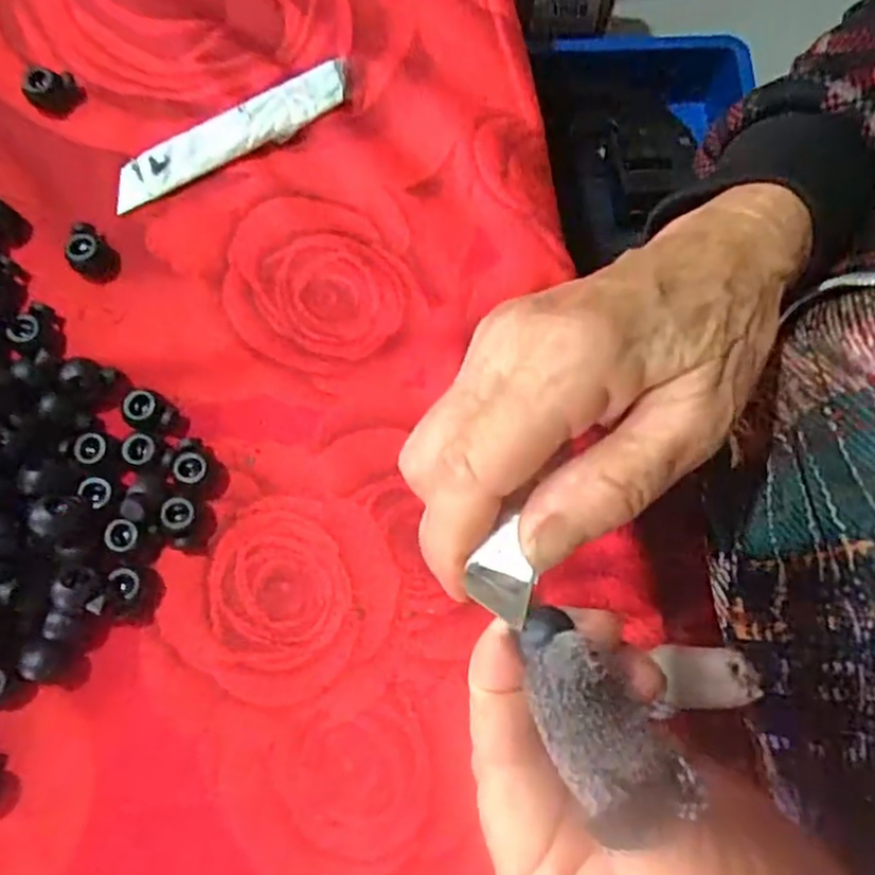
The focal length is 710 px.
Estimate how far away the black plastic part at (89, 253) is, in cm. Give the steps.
Edges: (70, 231), (115, 277)
Physical size: about 2.5 cm
Size in the image = sqrt((115 - 70)^2 + (277 - 231)^2) = 64 px
Depth = focal length * physical size / size in the image = 710 * 2.5 / 64 = 27.7 cm
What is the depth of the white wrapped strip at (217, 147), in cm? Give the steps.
Edges: (117, 193), (345, 80)
Physical size: about 10.1 cm
Size in the image = sqrt((345 - 117)^2 + (193 - 80)^2) = 254 px
Depth = focal length * physical size / size in the image = 710 * 10.1 / 254 = 28.2 cm
